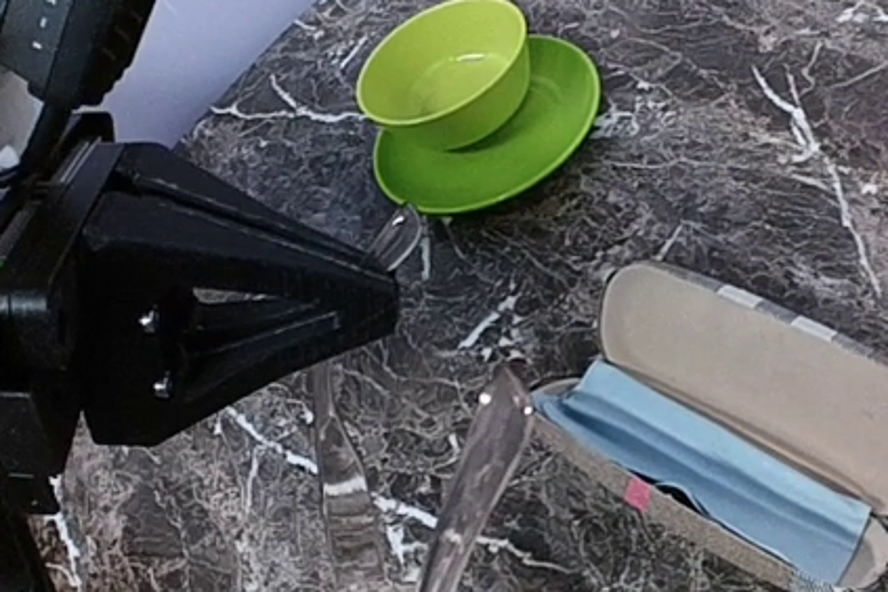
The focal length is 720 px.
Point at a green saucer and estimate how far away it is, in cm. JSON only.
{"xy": [473, 177], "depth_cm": 42.4}
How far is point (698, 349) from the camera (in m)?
0.294
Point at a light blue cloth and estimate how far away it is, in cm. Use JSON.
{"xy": [767, 502], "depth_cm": 26.7}
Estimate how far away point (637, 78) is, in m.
0.428
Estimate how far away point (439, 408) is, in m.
0.358
